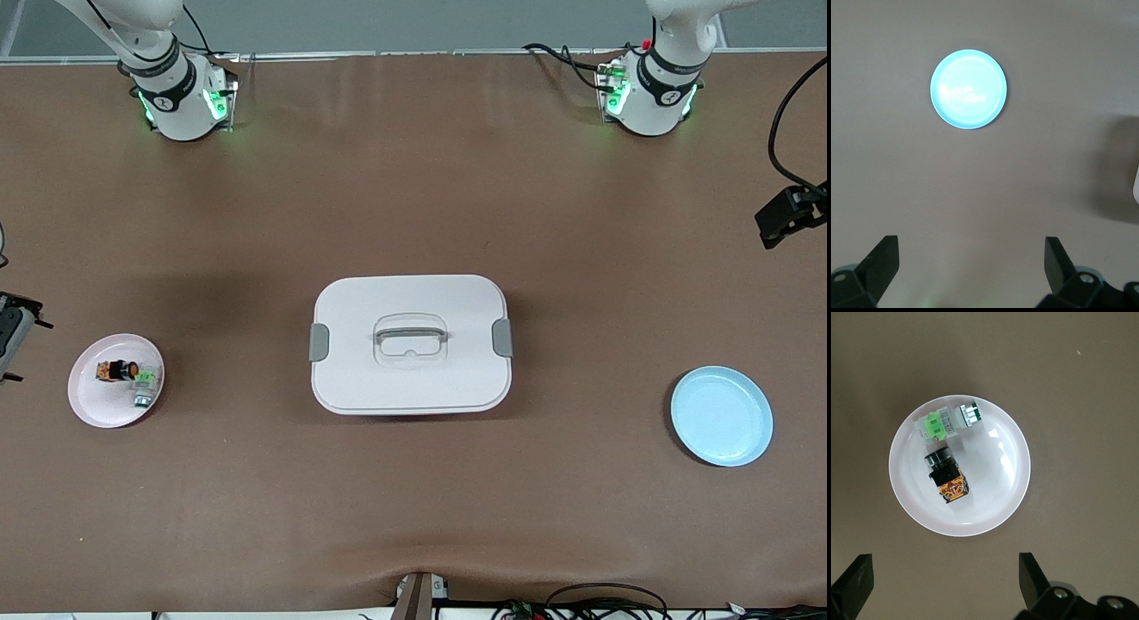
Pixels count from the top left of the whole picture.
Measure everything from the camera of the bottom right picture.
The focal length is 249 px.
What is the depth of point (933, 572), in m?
0.360
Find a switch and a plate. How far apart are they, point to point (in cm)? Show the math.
Switch: pixel (948, 423), depth ~ 30.4 cm
Plate: pixel (998, 479), depth ~ 33.2 cm
Gap in the image plane ~ 9.6 cm
Depth gap = 33.2 - 30.4 = 2.8 cm
Straight-line distance = sqrt(gap in the image plane**2 + depth gap**2) = sqrt(9.6**2 + 2.8**2) = 10.0 cm
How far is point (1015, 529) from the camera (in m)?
0.342
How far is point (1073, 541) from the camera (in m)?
0.336
